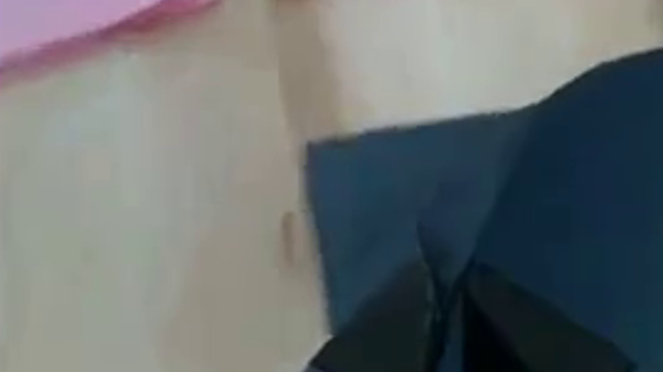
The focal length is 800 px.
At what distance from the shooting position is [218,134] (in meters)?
0.24

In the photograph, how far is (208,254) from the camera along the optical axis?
0.726 ft

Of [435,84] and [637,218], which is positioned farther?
[435,84]

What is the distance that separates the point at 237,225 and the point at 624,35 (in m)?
0.12

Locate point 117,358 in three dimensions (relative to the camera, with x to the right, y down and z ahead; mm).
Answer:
(-56, 45, 213)

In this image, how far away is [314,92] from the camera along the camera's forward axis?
0.777 feet

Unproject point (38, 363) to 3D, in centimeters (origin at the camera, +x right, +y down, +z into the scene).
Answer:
(-7.7, 4.7, 21.7)

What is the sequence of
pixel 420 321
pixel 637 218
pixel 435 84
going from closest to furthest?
pixel 420 321 → pixel 637 218 → pixel 435 84

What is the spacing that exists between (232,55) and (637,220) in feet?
0.42

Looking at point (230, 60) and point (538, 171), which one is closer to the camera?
point (538, 171)

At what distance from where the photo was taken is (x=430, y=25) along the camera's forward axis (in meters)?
0.24

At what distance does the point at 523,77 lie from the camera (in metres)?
0.23

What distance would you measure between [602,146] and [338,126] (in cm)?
7.3

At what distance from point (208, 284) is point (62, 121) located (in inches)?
2.91

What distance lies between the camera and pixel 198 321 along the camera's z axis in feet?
0.70

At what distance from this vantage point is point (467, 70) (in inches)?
9.08

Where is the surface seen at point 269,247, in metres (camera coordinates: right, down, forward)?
(-0.016, 0.017, 0.219)

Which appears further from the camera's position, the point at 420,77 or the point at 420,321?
the point at 420,77

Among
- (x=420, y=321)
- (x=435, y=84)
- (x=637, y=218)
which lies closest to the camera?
(x=420, y=321)

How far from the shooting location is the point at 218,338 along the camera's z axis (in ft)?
0.69

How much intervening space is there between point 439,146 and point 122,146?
0.308 ft

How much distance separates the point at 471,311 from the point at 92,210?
0.17 metres

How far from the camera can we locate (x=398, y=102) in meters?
0.23
